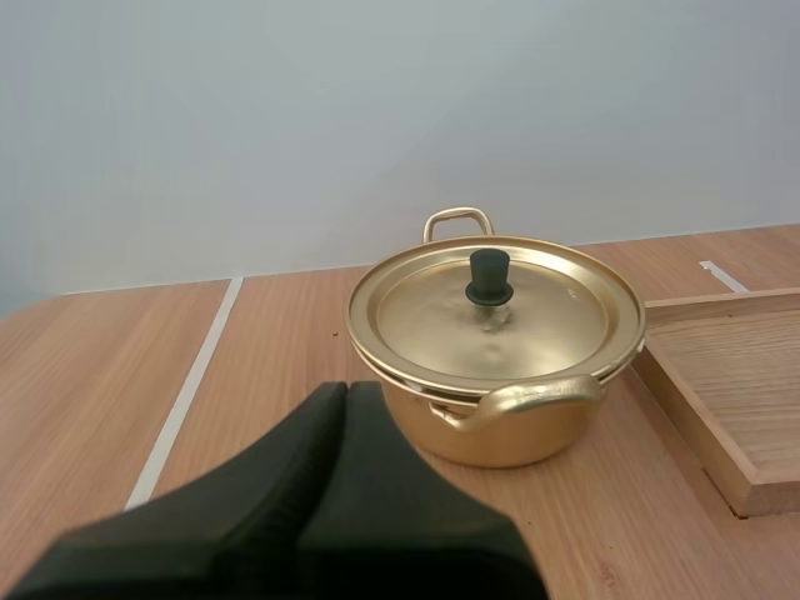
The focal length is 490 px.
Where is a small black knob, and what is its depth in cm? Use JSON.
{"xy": [488, 290], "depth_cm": 27.9}
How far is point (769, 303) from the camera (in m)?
0.359
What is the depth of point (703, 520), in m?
0.239
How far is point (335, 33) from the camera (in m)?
0.387
